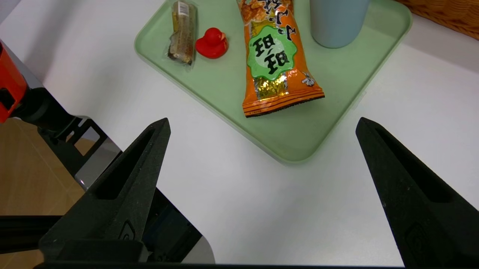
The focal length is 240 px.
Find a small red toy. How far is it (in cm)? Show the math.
Position in the image: (211, 44)
Edge pixels: (202, 55), (223, 33)
Size in the image = sqrt((223 - 202)**2 + (55 - 33)**2) = 30 px
Real size ~ 4.7 cm
Distance from the camera = focal length * real size / size in the image = 240 * 4.7 / 30 = 37.6 cm
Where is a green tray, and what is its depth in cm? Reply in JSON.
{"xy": [288, 132], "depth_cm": 33.1}
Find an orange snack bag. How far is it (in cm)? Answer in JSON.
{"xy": [281, 85], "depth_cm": 31.7}
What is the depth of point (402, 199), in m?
0.082
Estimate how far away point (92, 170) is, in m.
0.533
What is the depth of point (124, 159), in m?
0.089
